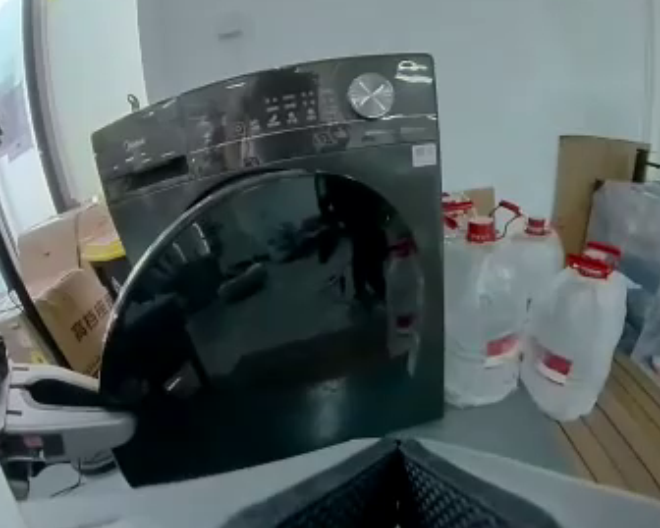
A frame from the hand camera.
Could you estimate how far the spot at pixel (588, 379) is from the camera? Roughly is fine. It's roughly 58 cm from the lens.
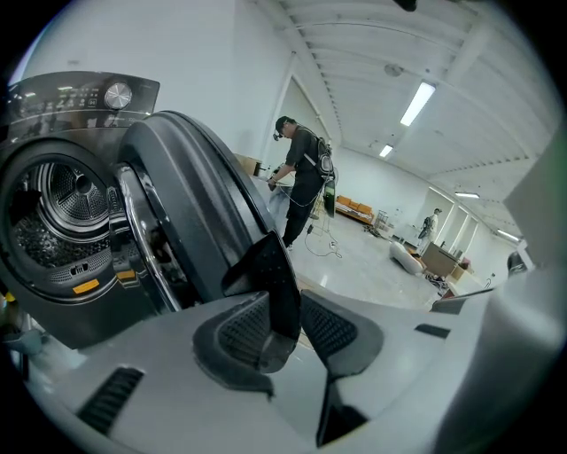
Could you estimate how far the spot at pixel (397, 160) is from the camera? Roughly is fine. It's roughly 358 cm from the lens.
